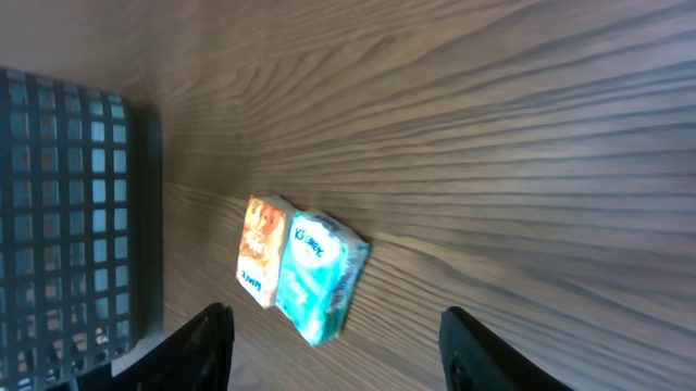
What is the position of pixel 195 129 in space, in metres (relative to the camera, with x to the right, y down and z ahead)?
(-0.170, -0.073, 0.400)

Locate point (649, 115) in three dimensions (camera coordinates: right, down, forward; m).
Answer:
(0.114, -0.029, 0.130)

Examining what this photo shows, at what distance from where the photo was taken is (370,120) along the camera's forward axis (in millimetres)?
223

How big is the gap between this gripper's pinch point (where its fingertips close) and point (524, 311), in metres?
0.11

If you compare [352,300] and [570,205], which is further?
[352,300]

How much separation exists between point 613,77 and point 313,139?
17.8 cm

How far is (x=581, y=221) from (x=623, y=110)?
4.6 centimetres

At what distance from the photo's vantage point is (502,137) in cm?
16.7

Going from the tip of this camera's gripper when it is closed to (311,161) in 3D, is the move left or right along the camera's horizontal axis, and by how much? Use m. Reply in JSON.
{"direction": "left", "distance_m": 0.025}

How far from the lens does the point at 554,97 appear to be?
15.2cm

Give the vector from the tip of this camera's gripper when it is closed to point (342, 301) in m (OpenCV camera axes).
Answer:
(-0.002, 0.035, 0.134)

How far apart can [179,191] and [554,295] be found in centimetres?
41.4

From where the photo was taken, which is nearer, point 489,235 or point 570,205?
point 570,205

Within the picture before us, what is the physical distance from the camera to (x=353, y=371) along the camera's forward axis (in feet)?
0.78

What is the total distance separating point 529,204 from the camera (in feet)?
0.53

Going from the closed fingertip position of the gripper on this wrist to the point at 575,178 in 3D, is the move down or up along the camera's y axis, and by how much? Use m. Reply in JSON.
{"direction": "up", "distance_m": 0.041}

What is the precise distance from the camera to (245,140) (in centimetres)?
32.6

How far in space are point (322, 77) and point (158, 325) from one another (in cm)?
44.2

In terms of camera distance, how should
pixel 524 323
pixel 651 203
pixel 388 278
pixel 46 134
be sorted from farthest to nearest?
1. pixel 46 134
2. pixel 388 278
3. pixel 524 323
4. pixel 651 203

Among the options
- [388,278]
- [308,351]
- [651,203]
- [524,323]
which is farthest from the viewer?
[308,351]

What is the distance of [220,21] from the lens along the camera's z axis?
0.35 meters

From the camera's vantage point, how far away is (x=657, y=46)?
0.421 ft

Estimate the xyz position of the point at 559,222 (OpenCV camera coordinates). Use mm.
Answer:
(93, 12, 151)

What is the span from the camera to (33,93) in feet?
1.20

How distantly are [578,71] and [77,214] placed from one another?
48.6 centimetres

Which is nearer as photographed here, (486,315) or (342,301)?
(486,315)

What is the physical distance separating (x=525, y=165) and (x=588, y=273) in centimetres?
5.2
